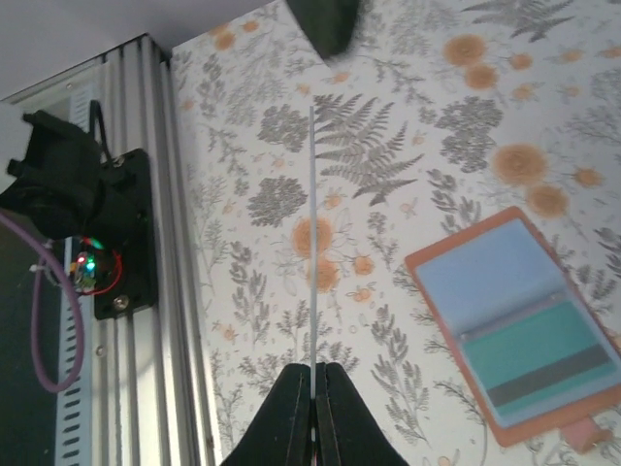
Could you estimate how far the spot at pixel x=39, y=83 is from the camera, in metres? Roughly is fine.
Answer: Roughly 0.62 metres.
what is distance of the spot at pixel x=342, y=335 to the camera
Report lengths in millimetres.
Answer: Roughly 352 millimetres.
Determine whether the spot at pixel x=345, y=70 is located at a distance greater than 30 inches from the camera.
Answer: No.
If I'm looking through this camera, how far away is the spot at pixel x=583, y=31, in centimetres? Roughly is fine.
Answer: Roughly 40 centimetres.
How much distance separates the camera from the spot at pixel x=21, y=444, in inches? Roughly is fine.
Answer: Roughly 16 inches.
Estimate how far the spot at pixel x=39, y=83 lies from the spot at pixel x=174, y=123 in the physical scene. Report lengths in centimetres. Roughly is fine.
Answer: Roughly 28 centimetres.
